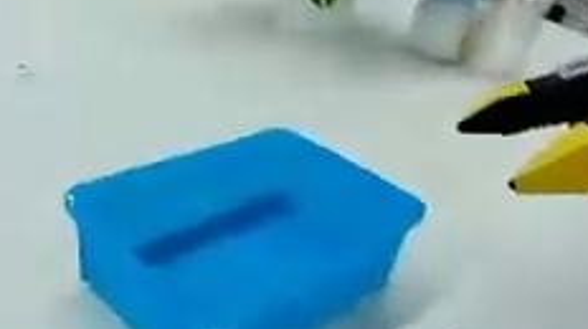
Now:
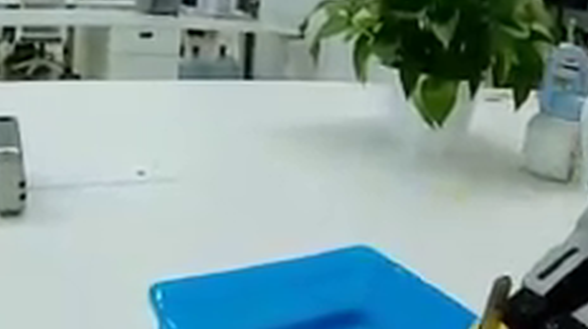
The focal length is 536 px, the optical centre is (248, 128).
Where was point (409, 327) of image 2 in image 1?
[339, 210]
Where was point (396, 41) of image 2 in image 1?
out of view
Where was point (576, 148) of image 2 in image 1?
[469, 31]
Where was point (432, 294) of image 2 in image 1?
[359, 174]
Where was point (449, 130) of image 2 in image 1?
[338, 11]
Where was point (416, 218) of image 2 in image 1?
[317, 100]
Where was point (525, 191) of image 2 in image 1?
[419, 74]
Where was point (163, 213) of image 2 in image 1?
[54, 108]
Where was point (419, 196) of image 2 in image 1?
[315, 78]
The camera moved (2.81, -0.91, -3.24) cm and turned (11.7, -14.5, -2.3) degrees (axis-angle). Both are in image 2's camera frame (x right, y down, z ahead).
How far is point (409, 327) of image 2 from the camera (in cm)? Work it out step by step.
In image 1: (339, 210)
Lens distortion: too large to triangulate
Depth: about 32.6 cm
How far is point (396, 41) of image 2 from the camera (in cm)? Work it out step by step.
In image 1: out of view, so can't triangulate
Depth: about 75.0 cm
